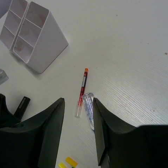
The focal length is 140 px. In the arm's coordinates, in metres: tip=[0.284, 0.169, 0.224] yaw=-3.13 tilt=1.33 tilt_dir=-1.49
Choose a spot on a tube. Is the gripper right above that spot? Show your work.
Tube: at (89, 105)
Going straight down, the gripper lands at: (106, 127)
Offset right in the picture ≈ -0.035 m
Offset up in the picture ≈ 0.050 m
Picture right, in the arm's axes = (cos(yaw), sin(yaw)) = (cos(-3.13), sin(-3.13)) = (-1.000, -0.012)
Picture up, in the arm's axes = (-sin(yaw), cos(yaw)) = (0.012, -1.000)
Move = offset right · picture right + offset up · picture up = -0.035 · (-1.000, -0.012) + 0.050 · (0.012, -1.000) = (0.036, -0.050) m
New position = tip + move = (0.284, 0.169) + (0.036, -0.050) = (0.320, 0.119) m
Distance to move = √(0.036² + (-0.050)²) = 0.062 m
Lined up (within 0.02 m)? 0.062 ≥ 0.02, so no
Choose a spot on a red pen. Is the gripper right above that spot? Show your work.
Red pen: at (82, 92)
Going straight down, the gripper lands at: (106, 127)
Offset right in the picture ≈ -0.061 m
Offset up in the picture ≈ 0.098 m
Picture right, in the arm's axes = (cos(yaw), sin(yaw)) = (cos(-3.13), sin(-3.13)) = (-1.000, -0.012)
Picture up, in the arm's axes = (-sin(yaw), cos(yaw)) = (0.012, -1.000)
Move = offset right · picture right + offset up · picture up = -0.061 · (-1.000, -0.012) + 0.098 · (0.012, -1.000) = (0.062, -0.097) m
New position = tip + move = (0.284, 0.169) + (0.062, -0.097) = (0.346, 0.072) m
Distance to move = √(0.062² + (-0.097)²) = 0.115 m
Lined up (within 0.02 m)? 0.115 ≥ 0.02, so no
